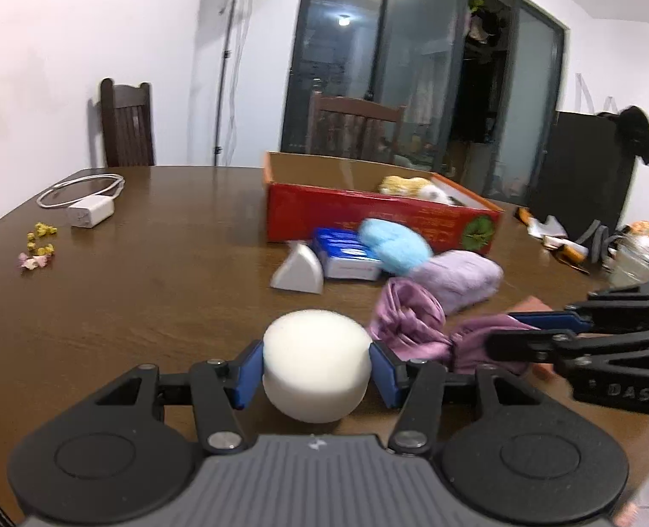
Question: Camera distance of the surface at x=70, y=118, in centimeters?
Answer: Somewhere near 51.3 centimeters.

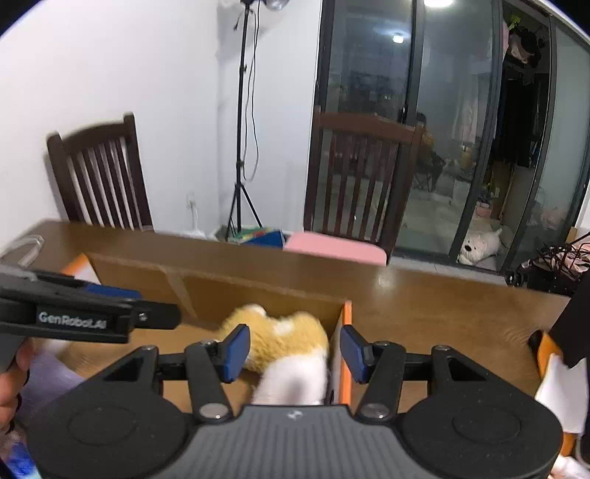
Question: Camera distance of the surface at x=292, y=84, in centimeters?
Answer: Somewhere near 135.0 centimeters.

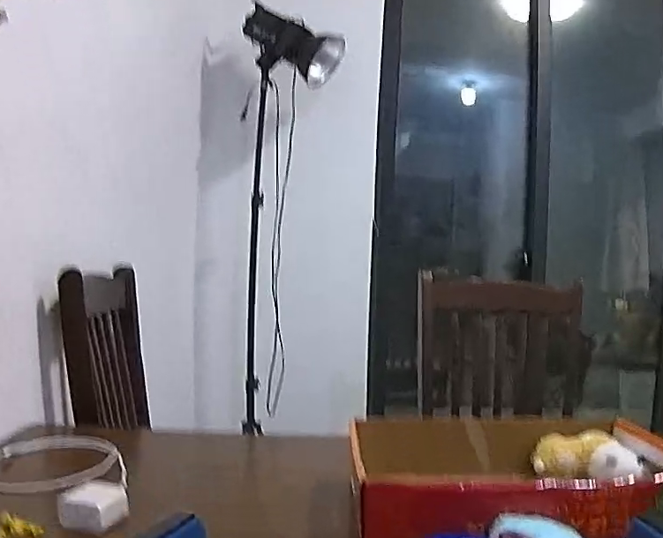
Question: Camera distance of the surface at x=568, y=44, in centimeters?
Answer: Somewhere near 232.6 centimeters.

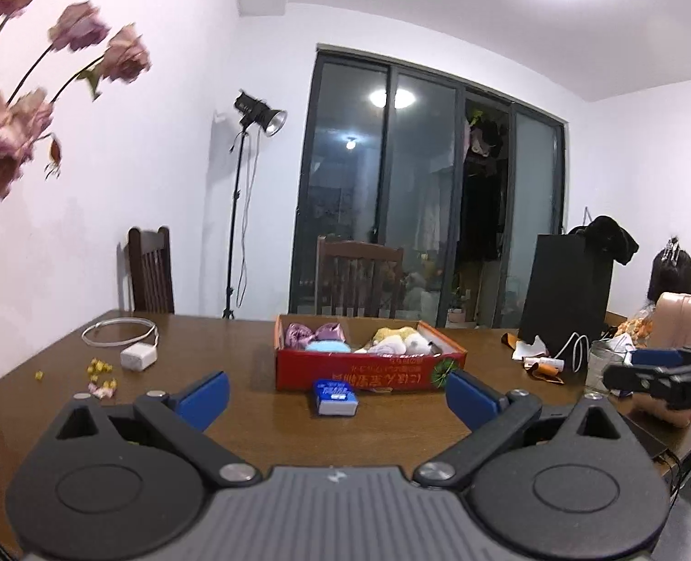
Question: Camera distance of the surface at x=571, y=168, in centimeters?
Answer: Somewhere near 250.1 centimeters.

